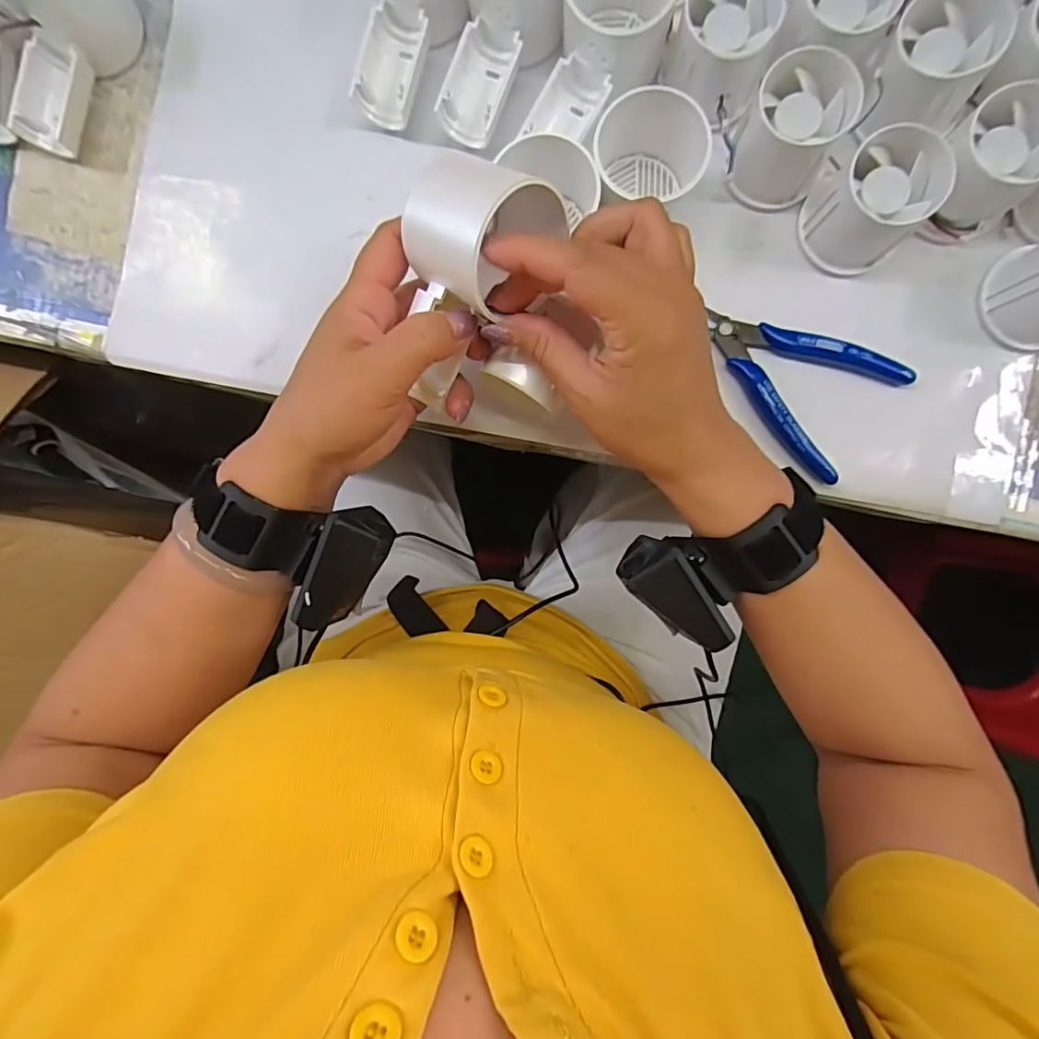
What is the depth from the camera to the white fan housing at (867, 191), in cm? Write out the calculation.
Opposite edges: (806, 257), (944, 139)
Physical span parallel to the image plane ≈ 10.0 cm
Span in pixels = √((944 - 806)² + (257 - 139)²) = 182 px
Focal length ≈ 520 px
Depth = focal length · physical span / span in pixels = 520 · 10.0 / 182 = 28.6 cm
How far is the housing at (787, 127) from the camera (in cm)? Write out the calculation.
Opposite edges: (842, 53), (738, 201)
Physical span parallel to the image plane ≈ 10.1 cm
Span in pixels = √((842 - 738)² + (201 - 53)²) = 181 px
Depth = focal length · physical span / span in pixels = 520 · 10.1 / 181 = 29.0 cm
